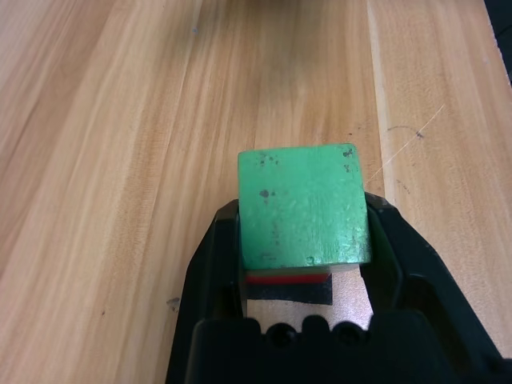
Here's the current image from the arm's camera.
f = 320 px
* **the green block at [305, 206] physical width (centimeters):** 4.0
